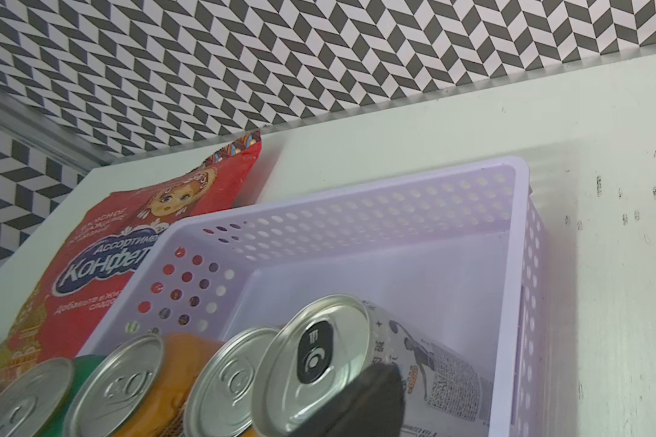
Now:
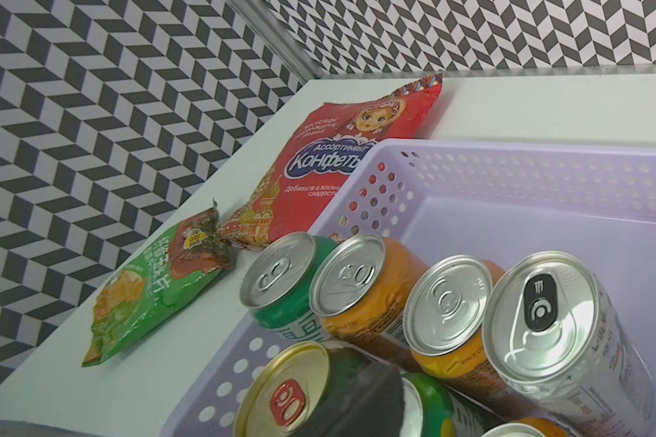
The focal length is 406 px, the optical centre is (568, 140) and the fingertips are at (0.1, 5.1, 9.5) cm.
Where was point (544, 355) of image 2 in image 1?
[314, 404]
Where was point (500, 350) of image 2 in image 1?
[273, 415]
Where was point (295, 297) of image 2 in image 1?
out of view
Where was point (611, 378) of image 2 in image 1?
[411, 401]
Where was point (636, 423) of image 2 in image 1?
[475, 432]
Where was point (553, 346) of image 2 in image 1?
[324, 393]
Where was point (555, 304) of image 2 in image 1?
[329, 349]
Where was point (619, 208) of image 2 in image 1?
[459, 228]
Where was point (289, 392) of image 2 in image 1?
out of view
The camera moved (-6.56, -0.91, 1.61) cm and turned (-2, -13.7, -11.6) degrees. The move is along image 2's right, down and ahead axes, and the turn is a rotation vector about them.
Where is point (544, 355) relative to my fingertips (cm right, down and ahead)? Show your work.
Match in image 1: (314, 404)
Lens distortion: small
Without the rotation = (314, 404) rotated by (2, 13.7, 11.6) degrees = (398, 316)
Shift in x = 398 - 544 = -146 px
Pixels from centre = 398 - 568 = -170 px
Depth = (focal length * move right - pixels from centre * move ahead) / shift = (406 * (-6.56) - (-170) * 1.61) / (-146) = (-2663.36 - (-273.7)) / (-146) = -2389.66 / (-146) = 16.4 cm
Right of the camera ~ -1.0 cm
Down from the camera ~ 8.1 cm
Offset = (right, down, depth) - fingertips = (-1.0, 8.1, 16.4) - (0.1, 5.1, 9.5) = (-1.1, 3.0, 6.9) cm
Would the fingertips close on that exact spot? no
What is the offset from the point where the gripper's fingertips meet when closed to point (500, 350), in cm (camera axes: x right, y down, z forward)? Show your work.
Match in image 1: (273, 415)
Lens distortion: small
Without the rotation = (273, 415) rotated by (2, 13.7, 11.6) degrees = (367, 314)
Shift in x = 367 - 500 = -133 px
Pixels from centre = 367 - 568 = -201 px
Depth = (focal length * move right - pixels from centre * move ahead) / shift = (406 * (-6.56) - (-201) * 1.61) / (-133) = (-2663.36 - (-323.61)) / (-133) = -2339.75 / (-133) = 17.6 cm
Right of the camera ~ -3.0 cm
Down from the camera ~ 8.5 cm
Offset = (right, down, depth) - fingertips = (-3.0, 8.5, 17.6) - (0.1, 5.1, 9.5) = (-3.1, 3.4, 8.1) cm
Would the fingertips close on that exact spot? no
